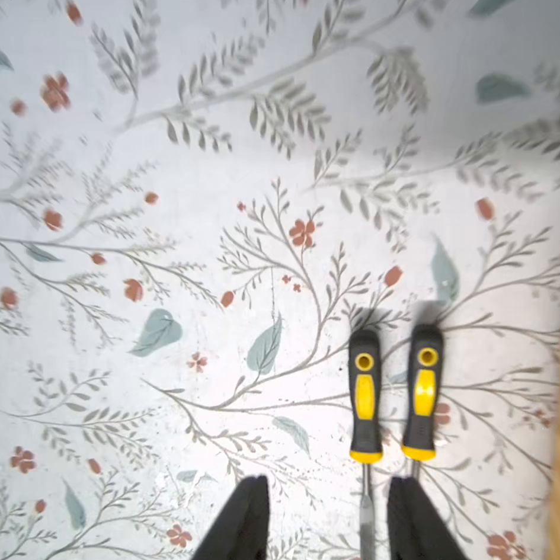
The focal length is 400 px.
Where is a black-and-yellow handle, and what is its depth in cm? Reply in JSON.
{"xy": [424, 377], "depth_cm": 18.5}
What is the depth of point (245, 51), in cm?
19.2
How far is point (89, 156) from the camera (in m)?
0.211
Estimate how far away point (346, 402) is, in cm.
20.9
